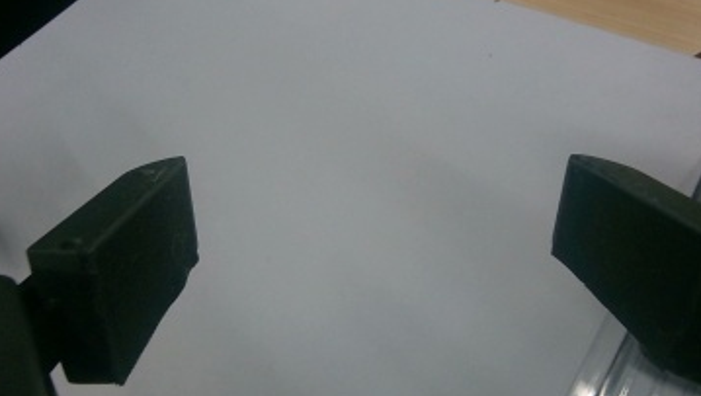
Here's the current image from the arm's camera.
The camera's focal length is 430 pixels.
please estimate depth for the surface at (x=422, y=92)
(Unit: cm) 28.6 centimetres from the camera.
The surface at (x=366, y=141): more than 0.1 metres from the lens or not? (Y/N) Y.
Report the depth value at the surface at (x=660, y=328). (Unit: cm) I'd say 7.3 centimetres.
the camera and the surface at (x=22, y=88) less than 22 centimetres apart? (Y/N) N.
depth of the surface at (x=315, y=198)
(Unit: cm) 26.5 centimetres or so.
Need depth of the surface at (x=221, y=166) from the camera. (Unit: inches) 11.6 inches or so.
